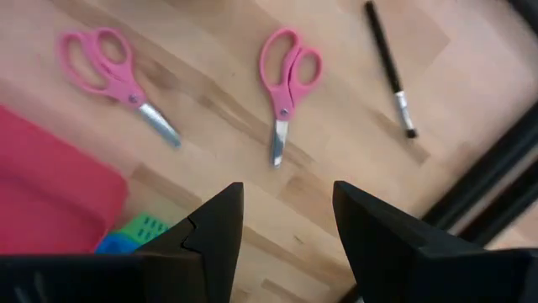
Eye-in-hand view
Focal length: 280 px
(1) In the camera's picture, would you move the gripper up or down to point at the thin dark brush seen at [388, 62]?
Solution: up
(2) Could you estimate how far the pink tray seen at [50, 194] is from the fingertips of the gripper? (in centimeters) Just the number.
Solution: 26.4
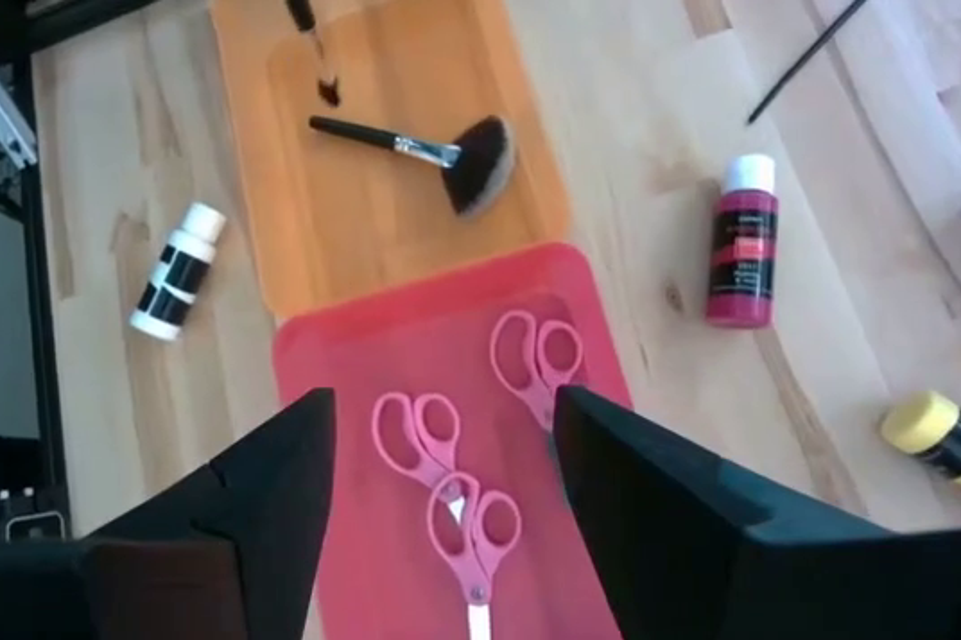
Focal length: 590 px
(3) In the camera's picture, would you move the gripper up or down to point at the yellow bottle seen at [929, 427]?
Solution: down
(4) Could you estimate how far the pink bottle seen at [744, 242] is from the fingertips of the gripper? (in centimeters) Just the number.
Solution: 28.9
